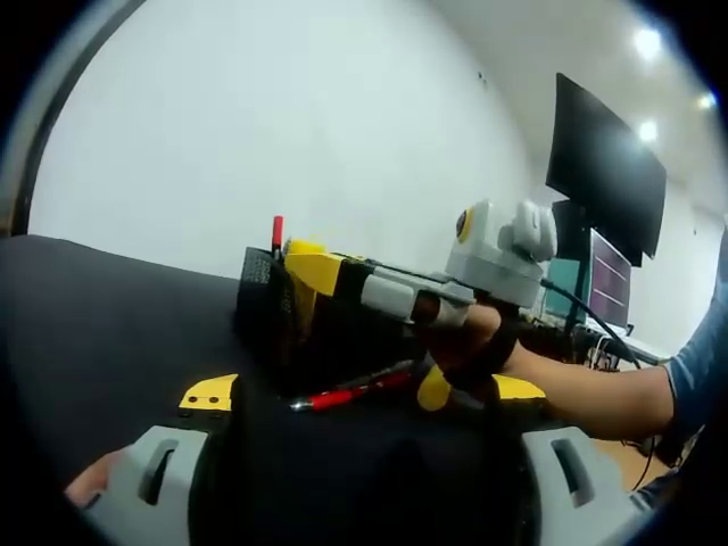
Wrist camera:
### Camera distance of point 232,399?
83 millimetres

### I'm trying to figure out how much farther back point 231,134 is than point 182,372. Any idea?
292 millimetres

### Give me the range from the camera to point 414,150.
810 millimetres

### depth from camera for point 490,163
1216 millimetres

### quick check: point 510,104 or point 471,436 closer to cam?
point 471,436

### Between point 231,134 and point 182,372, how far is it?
524 millimetres

